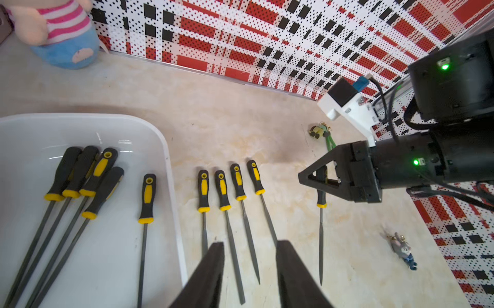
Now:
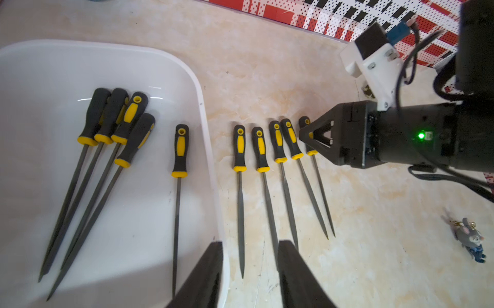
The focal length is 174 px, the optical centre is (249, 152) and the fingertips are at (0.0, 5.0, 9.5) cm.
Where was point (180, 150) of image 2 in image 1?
[147, 198]
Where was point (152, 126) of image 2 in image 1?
[120, 177]
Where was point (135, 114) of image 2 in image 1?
[105, 168]
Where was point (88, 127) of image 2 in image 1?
[57, 184]
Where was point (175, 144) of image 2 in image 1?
[143, 192]
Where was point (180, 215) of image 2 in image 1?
[146, 260]
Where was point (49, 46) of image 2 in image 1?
[28, 118]
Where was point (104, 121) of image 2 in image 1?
[73, 176]
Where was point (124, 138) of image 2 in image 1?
[92, 191]
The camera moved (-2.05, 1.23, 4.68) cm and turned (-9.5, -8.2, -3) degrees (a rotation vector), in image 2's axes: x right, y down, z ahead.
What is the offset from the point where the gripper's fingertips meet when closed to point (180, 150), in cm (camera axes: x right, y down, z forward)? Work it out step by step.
In image 1: (147, 198)
Lens distortion: small, but non-square pixels can throw off triangulation
Estimated depth ≈ 20.1 cm
Right of the camera = (x − centre x) × depth ÷ focal length = (180 − 249) × 20.1 ÷ 174 = -8.0 cm
Down from the camera = (y − centre y) × depth ÷ focal length = (150 − 152) × 20.1 ÷ 174 = -0.2 cm
From the fingertips = (right, down, depth) − fingertips = (-8.0, -0.2, 20.1) − (0.0, 5.0, 9.5) = (-8.0, -5.2, 10.6) cm
Between the fingers? no
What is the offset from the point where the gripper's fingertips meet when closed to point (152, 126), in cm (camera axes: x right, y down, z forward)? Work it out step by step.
In image 1: (120, 177)
Lens distortion: small, but non-square pixels can throw off triangulation
Estimated depth ≈ 20.6 cm
Right of the camera ≈ -11.6 cm
Down from the camera ≈ -2.9 cm
From the fingertips = (right, down, depth) − fingertips = (-11.6, -2.9, 20.6) − (0.0, 5.0, 9.5) = (-11.6, -7.9, 11.1) cm
Between the fingers? no
